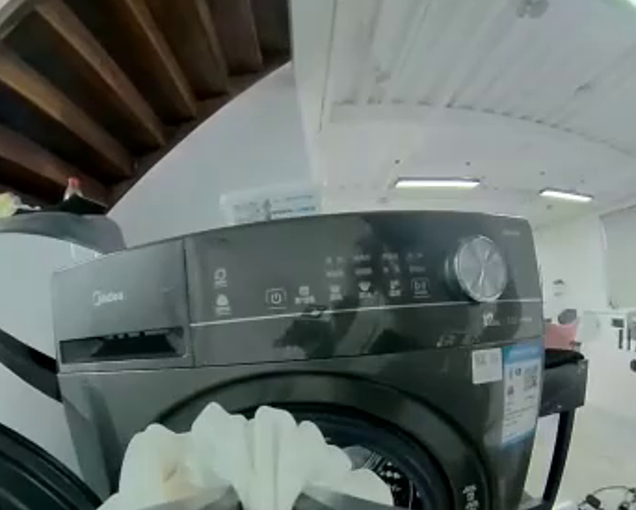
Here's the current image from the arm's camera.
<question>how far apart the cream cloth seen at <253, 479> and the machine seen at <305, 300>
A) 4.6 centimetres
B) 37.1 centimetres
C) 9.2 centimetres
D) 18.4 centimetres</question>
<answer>D)</answer>
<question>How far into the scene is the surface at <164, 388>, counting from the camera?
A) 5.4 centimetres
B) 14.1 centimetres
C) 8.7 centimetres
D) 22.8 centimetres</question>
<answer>D)</answer>
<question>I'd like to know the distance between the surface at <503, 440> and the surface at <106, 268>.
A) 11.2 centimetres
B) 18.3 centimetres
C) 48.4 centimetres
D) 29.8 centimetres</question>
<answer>C)</answer>
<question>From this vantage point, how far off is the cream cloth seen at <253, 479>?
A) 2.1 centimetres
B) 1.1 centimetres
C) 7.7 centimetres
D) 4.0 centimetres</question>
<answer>C)</answer>
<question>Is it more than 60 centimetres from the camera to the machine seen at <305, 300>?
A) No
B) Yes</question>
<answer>A)</answer>
